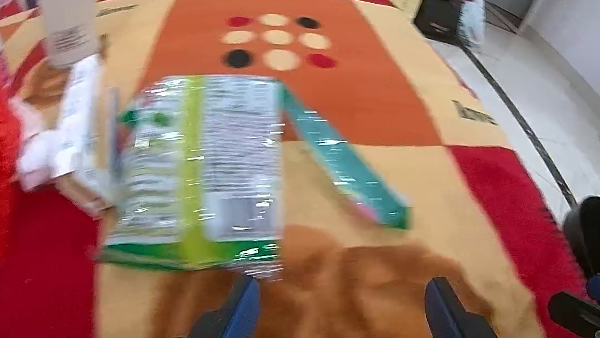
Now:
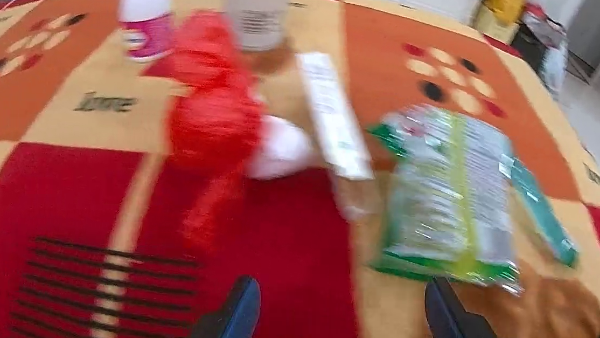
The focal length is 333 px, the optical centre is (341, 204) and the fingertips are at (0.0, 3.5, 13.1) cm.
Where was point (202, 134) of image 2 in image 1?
out of view
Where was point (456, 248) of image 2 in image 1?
[173, 229]
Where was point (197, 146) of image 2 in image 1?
out of view
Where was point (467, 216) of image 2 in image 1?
[194, 189]
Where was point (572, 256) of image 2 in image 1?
[403, 214]
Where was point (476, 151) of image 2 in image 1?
[228, 111]
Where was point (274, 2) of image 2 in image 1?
[75, 18]
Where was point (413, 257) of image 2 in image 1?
[130, 247]
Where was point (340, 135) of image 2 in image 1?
[68, 135]
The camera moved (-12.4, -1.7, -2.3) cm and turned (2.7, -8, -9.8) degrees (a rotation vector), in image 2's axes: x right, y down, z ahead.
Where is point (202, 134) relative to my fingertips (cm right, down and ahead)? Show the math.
Match in image 1: out of view, so can't triangulate
Depth by eye ≈ 14.6 cm
Right of the camera ≈ -6.6 cm
Down from the camera ≈ -3.3 cm
Offset = (right, down, depth) - fingertips = (-6.6, -3.3, 14.6) - (0.0, 3.5, 13.1) = (-6.6, -6.8, 1.5) cm
Is that point where the fingertips would close? no
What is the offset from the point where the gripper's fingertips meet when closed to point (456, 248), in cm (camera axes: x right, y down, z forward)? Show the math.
Match in image 1: (173, 229)
Lens distortion: too large to triangulate
Depth by eye ≈ 17.5 cm
Right of the camera ≈ 6.3 cm
Down from the camera ≈ 2.4 cm
Offset = (right, down, depth) - fingertips = (6.3, 2.4, 17.5) - (0.0, 3.5, 13.1) = (6.3, -1.1, 4.4) cm
Is that point where the fingertips would close? no
